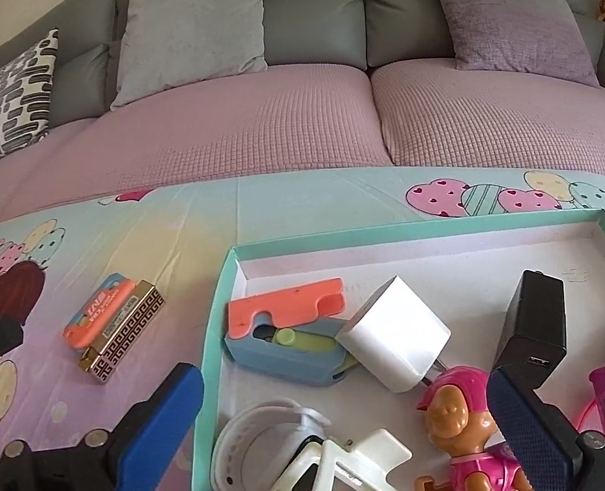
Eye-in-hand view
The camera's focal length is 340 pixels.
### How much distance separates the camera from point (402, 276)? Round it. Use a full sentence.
From the lens, point (402, 276) is about 9 inches away.

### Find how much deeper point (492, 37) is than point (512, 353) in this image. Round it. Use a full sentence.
The extra depth of point (492, 37) over point (512, 353) is 16 inches.

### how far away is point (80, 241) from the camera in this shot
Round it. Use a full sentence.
The camera sees point (80, 241) at a depth of 12 inches.

